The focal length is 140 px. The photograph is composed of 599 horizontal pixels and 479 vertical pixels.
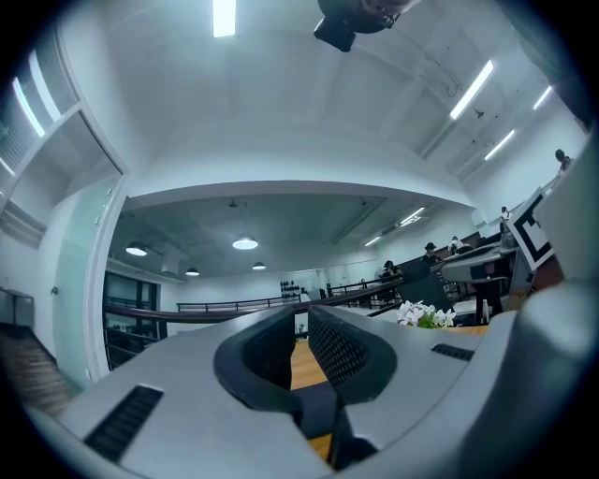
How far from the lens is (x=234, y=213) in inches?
138.66

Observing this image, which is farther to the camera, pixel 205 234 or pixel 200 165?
pixel 205 234

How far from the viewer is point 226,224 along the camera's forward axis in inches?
152.31

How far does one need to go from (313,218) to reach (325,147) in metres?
2.716

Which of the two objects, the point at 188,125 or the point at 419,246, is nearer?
the point at 188,125

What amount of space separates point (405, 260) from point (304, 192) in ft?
19.018

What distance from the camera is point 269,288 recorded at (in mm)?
5586

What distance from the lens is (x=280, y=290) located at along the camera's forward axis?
5656mm

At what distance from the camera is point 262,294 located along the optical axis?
5459mm

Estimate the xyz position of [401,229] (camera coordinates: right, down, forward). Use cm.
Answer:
(453.2, -33.9, 544.3)

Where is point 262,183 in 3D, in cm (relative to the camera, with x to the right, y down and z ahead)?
(-37.8, -55.2, 138.0)

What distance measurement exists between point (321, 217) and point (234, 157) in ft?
10.993

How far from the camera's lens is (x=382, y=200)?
13.134 ft

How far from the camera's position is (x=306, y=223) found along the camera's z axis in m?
4.591

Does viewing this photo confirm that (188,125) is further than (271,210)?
No

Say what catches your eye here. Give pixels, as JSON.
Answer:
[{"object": "mat", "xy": [316, 406]}]

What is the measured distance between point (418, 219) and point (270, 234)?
5867 mm

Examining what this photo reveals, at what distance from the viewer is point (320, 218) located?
4.474m
